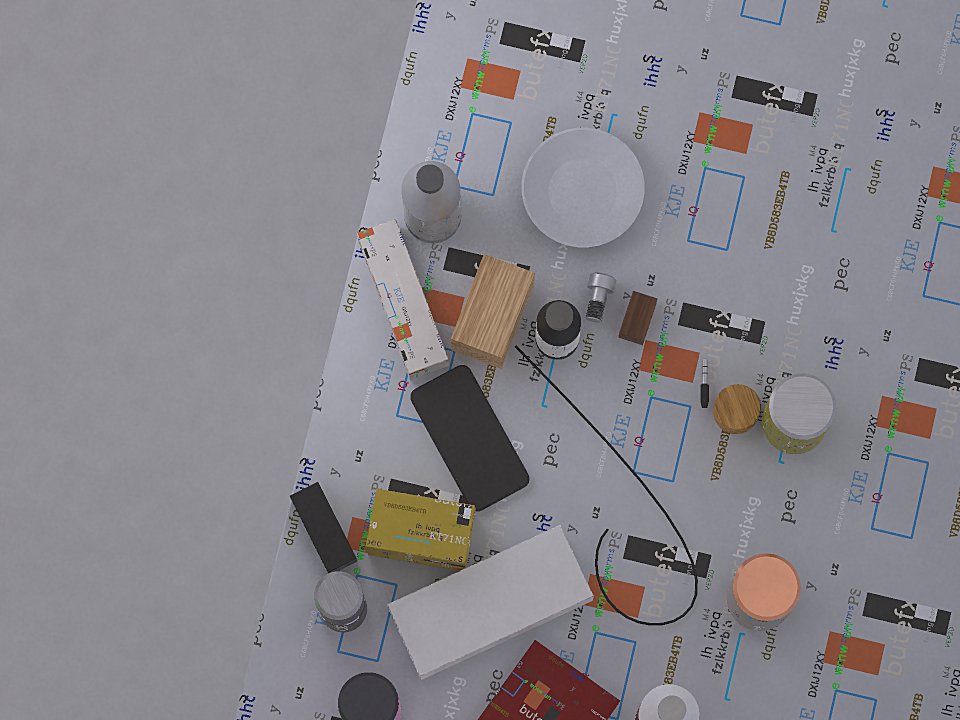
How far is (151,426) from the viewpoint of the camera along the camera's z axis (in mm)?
4627

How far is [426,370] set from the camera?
378.8cm

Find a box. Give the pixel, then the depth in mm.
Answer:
[420,530], 3700 mm

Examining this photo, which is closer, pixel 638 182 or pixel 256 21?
pixel 638 182

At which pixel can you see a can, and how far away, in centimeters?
[763,592], 365.0 centimeters

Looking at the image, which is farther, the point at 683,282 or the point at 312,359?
the point at 312,359

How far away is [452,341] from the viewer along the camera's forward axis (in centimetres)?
375.9

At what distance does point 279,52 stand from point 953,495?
4.529 feet

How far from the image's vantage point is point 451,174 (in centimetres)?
371.3

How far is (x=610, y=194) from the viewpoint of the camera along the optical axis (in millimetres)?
3843

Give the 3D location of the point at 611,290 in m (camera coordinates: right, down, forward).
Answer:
(0.149, -0.079, 3.803)

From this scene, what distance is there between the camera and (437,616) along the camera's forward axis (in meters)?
3.713

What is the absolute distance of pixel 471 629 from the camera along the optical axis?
12.171 ft

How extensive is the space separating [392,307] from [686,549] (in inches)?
16.87

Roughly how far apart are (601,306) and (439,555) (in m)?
0.347

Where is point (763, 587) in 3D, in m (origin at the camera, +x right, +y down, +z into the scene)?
(0.309, 0.248, 3.651)

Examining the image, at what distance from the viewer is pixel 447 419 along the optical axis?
379.1cm

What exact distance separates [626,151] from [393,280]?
0.307 m
